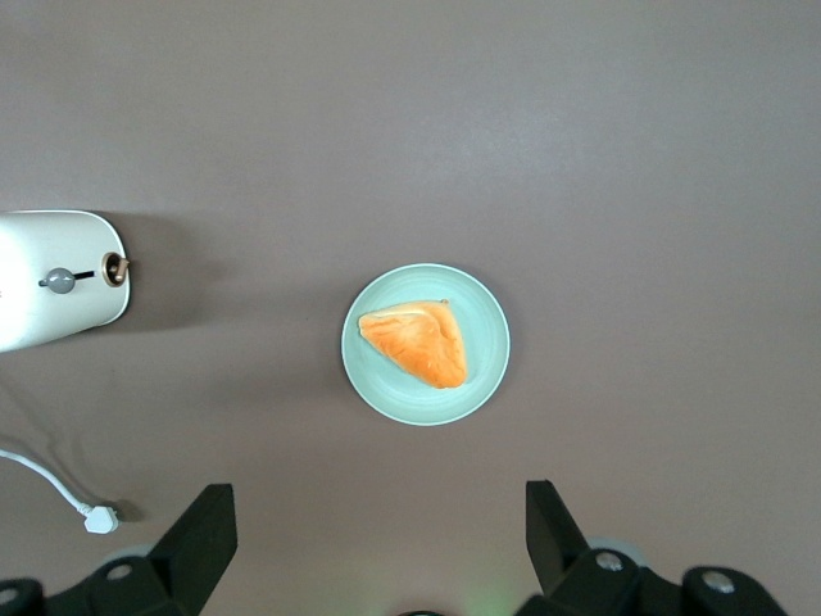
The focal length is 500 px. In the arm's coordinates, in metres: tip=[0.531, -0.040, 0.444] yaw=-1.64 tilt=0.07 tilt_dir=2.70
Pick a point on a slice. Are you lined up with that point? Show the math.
Slice: at (417, 334)
Where the gripper would land: (419, 281)
Error right in the image: about -0.002 m
Error up in the image: about -0.056 m
Image right, in the arm's axes = (cos(yaw), sin(yaw)) = (cos(-1.64), sin(-1.64)) = (-0.069, -0.998)
Image up, in the arm's axes = (-sin(yaw), cos(yaw)) = (0.998, -0.069)
Move = error right * image right + error up * image up = -0.002 * (-0.069, -0.998) + (-0.056) * (0.998, -0.069) = (-0.056, 0.006) m
New position = tip + move = (0.531, -0.040) + (-0.056, 0.006) = (0.475, -0.034) m
Distance to move = sqrt((-0.056)^2 + 0.006^2) = 0.056 m
Lined up (within 0.02 m)? 0.056 >= 0.02, so no
